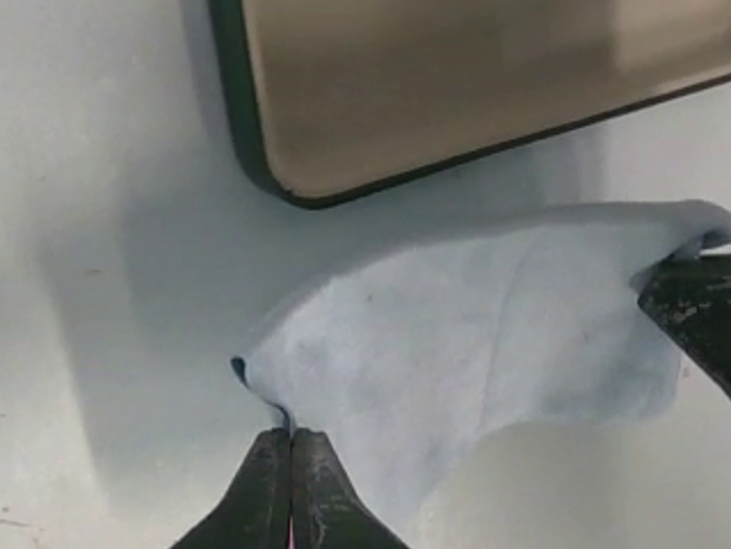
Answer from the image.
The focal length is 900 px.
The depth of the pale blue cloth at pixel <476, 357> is 187 millimeters.
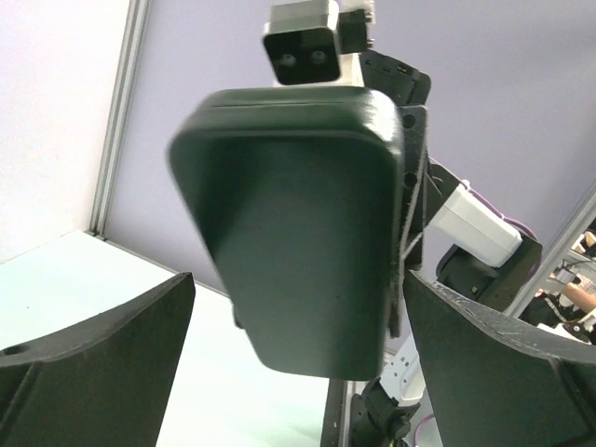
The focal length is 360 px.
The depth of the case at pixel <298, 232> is 116 millimeters.
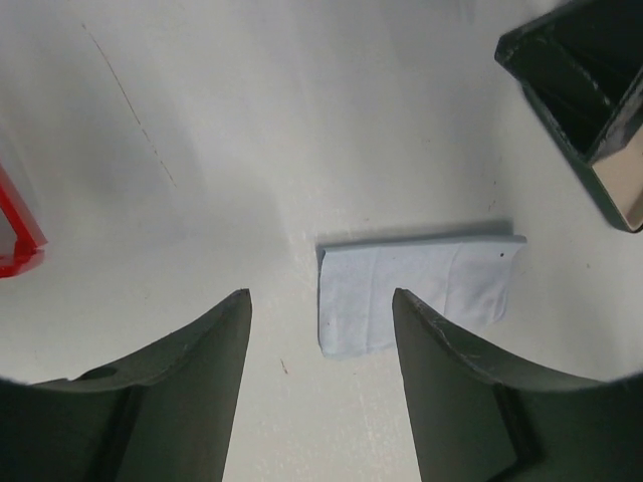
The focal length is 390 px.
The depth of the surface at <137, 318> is 170 millimeters.
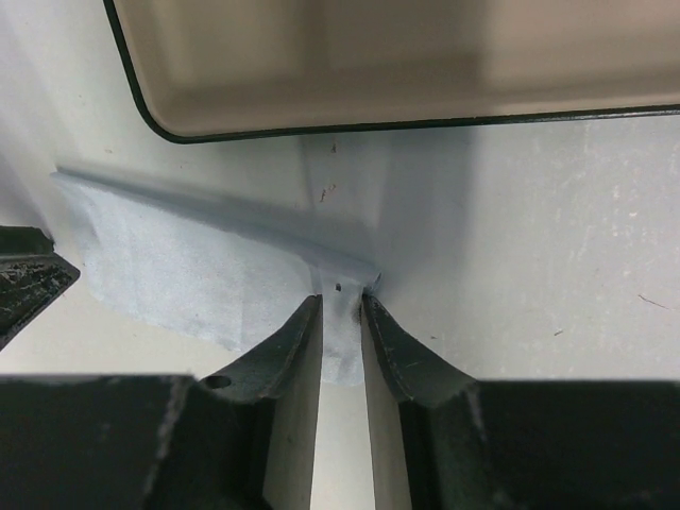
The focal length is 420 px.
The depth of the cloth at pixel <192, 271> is 167 millimeters.
